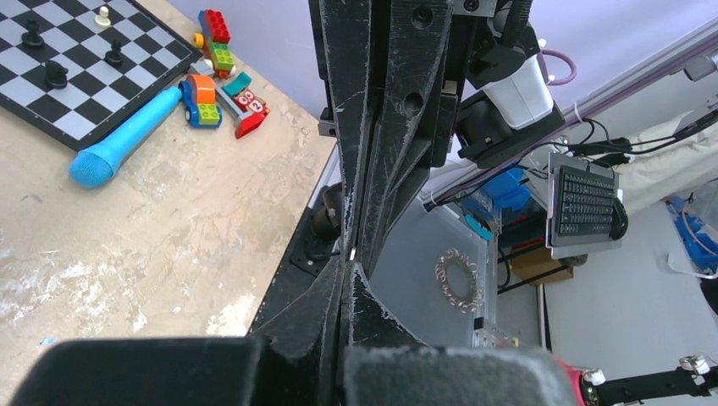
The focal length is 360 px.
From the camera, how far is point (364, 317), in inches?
3.4 in
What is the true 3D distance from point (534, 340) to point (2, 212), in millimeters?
2800 mm
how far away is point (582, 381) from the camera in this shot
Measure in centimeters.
91.9 cm
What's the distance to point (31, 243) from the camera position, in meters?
0.446 m
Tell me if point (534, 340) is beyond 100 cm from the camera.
Yep
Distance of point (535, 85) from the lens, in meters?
0.386 m
